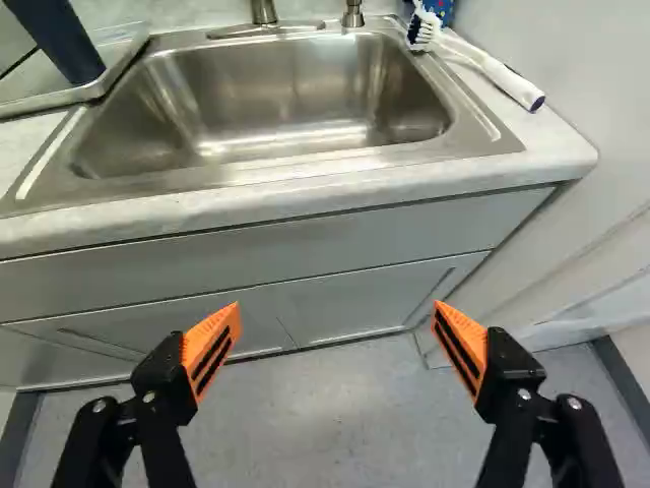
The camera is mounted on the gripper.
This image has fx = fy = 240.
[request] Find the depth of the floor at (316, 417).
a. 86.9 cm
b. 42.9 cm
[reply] a
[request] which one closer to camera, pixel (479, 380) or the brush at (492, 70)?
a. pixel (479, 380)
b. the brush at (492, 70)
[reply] a
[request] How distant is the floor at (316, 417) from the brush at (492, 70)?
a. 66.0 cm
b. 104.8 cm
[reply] b
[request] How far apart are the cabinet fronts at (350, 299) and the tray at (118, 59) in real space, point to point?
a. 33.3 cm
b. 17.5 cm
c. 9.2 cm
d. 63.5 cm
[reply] d
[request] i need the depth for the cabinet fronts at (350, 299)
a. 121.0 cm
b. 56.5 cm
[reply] b
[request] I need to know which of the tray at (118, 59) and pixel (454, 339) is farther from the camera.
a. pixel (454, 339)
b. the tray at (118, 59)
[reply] b
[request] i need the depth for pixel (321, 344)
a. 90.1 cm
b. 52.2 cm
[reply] a
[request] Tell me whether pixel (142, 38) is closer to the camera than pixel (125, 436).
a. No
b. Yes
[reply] a
